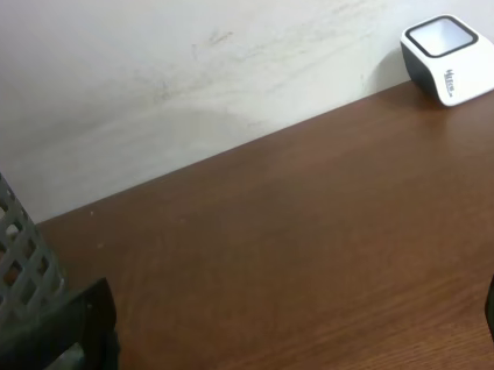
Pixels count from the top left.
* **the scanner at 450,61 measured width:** 12.2 centimeters.
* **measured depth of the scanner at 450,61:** 47.8 centimeters.
